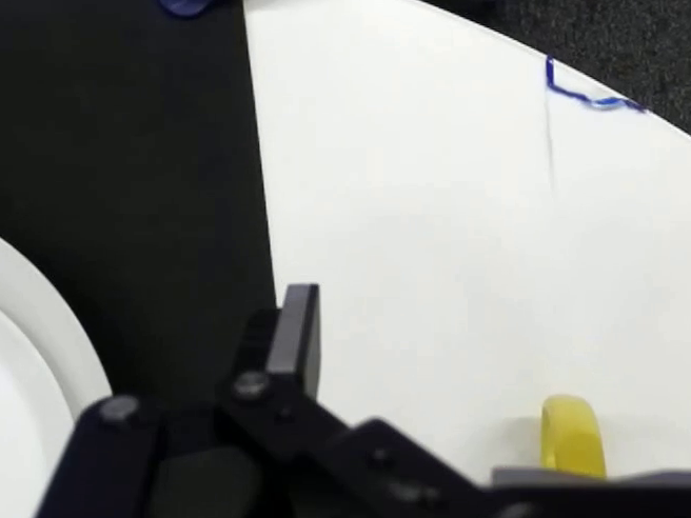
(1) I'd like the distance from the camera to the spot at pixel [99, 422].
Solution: 11 cm from the camera.
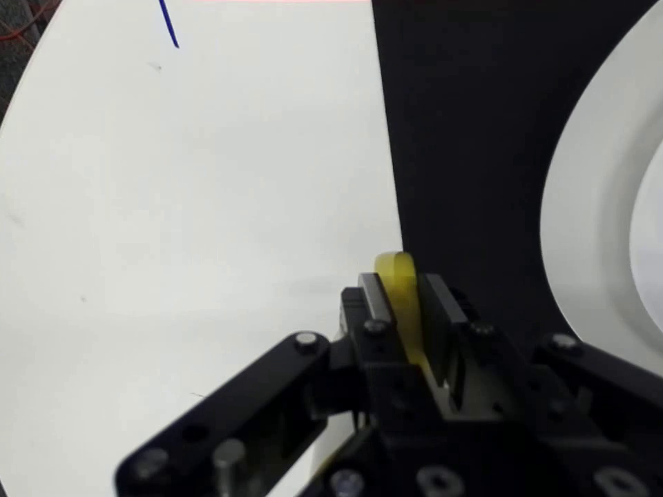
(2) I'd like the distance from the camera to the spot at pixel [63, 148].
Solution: 28 cm from the camera.
